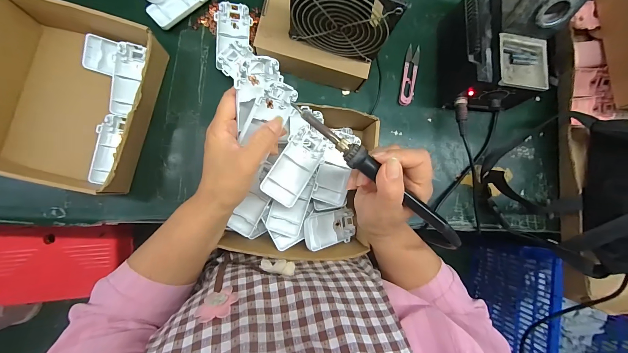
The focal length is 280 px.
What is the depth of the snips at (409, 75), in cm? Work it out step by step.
Opposite edges: (411, 44), (401, 105)
Physical size ≈ 10.2 cm
Size in the image = √((411 - 401)² + (105 - 44)²) = 62 px
Depth = focal length · physical size / size in the image = 280 · 10.2 / 62 = 46.1 cm
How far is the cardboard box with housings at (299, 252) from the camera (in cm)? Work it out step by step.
Opposite edges: (218, 246), (369, 246)
Physical size ≈ 20.1 cm
Size in the image = 369 - 218 = 151 px
Depth = focal length · physical size / size in the image = 280 · 20.1 / 151 = 37.3 cm
